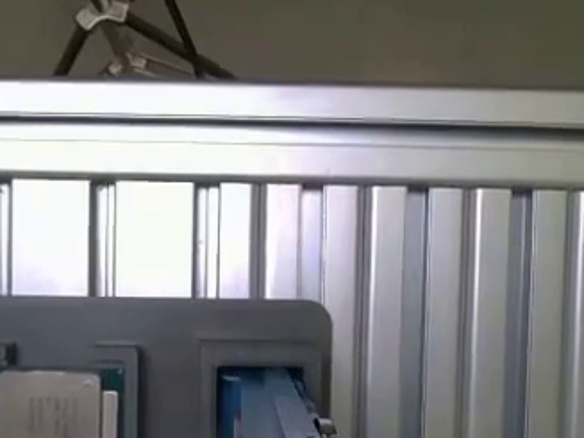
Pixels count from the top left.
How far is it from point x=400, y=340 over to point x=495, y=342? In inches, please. 1.5 inches
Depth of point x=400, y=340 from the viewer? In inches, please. 10.8 inches
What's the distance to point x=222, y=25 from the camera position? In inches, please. 43.3 inches
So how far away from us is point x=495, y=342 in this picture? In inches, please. 10.9 inches
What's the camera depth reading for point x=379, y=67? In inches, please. 44.1 inches
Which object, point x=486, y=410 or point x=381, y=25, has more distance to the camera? Point x=381, y=25
